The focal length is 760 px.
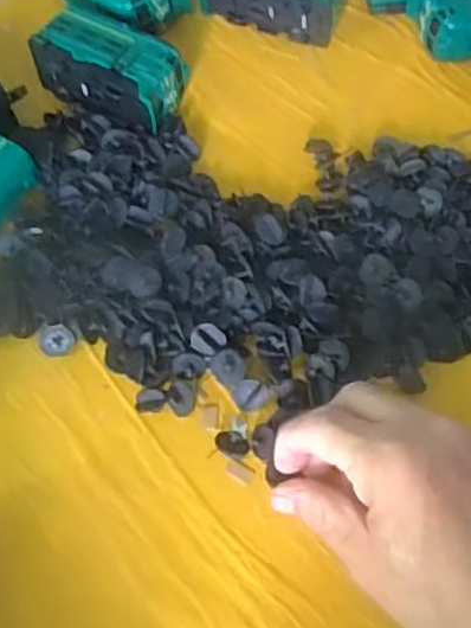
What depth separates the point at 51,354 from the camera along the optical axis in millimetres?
414

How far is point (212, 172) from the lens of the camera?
0.47 m

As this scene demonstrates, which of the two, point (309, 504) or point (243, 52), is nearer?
point (309, 504)

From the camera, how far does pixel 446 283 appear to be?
0.41 meters

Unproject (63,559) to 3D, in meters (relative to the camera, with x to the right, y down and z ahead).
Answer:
(-0.081, 0.115, 0.371)

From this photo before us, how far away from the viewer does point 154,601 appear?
36.1 centimetres

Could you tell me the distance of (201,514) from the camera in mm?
379

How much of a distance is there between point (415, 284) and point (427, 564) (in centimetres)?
15.8

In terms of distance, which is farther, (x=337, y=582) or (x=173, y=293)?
(x=173, y=293)

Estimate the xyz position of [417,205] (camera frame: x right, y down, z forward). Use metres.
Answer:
(0.106, -0.063, 0.431)

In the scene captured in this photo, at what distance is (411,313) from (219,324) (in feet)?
0.34

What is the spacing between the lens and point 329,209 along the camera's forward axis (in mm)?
442

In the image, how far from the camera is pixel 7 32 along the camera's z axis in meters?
0.53

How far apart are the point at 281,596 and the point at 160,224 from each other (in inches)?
8.17

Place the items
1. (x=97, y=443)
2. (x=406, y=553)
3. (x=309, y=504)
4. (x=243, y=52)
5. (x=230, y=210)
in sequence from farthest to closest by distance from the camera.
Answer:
(x=243, y=52) → (x=230, y=210) → (x=97, y=443) → (x=309, y=504) → (x=406, y=553)

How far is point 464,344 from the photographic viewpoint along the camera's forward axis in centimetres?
39.9

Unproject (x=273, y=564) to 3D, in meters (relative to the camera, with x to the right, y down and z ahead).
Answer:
(0.019, 0.118, 0.367)

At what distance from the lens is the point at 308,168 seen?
1.524ft

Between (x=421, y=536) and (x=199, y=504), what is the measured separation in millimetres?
124

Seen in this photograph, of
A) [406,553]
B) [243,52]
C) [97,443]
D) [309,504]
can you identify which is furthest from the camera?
[243,52]

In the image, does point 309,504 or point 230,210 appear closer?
point 309,504

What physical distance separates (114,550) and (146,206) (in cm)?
18.9

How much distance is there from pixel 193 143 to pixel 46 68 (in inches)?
4.15
